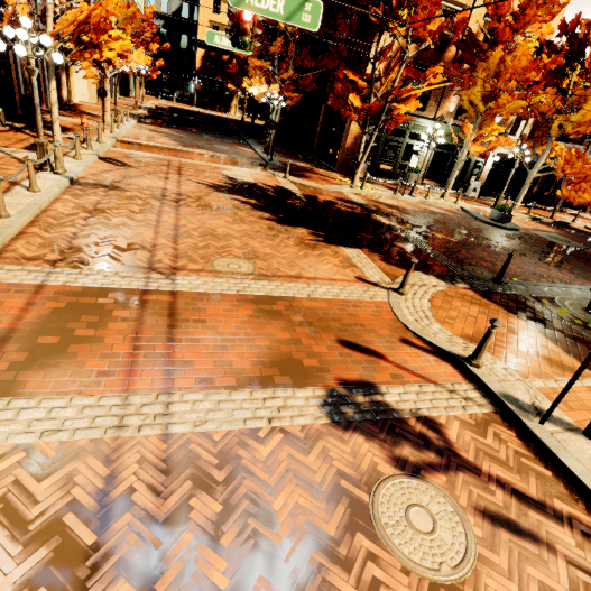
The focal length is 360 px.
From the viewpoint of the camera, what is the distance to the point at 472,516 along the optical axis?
3673mm

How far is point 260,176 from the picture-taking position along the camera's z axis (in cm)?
1711

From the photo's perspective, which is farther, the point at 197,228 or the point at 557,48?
the point at 557,48

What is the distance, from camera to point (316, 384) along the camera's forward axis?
496 centimetres

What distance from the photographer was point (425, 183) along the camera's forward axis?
2537cm

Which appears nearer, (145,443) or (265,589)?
(265,589)

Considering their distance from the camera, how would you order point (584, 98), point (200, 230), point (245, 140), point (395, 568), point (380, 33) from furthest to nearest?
point (245, 140), point (584, 98), point (380, 33), point (200, 230), point (395, 568)

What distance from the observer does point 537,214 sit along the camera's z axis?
77.9 ft

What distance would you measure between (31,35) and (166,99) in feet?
175

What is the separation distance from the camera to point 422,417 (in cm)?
481

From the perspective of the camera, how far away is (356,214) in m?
14.2

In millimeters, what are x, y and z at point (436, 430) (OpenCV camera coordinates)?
(1842, 1762, 4667)

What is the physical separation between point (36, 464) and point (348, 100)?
17.6m

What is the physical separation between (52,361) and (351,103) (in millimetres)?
16626

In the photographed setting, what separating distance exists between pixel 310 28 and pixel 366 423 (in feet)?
23.6

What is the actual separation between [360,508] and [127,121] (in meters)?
26.8

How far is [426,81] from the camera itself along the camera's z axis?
16862mm

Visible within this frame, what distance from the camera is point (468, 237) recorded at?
14667mm

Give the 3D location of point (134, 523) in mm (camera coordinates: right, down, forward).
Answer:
(-1362, 1922, 2977)

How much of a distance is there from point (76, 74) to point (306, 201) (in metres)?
26.0

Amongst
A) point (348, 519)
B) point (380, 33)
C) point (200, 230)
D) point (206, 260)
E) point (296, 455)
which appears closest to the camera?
point (348, 519)

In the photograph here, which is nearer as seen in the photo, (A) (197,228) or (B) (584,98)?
(A) (197,228)

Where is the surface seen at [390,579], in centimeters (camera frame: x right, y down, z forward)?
(81, 240, 300)
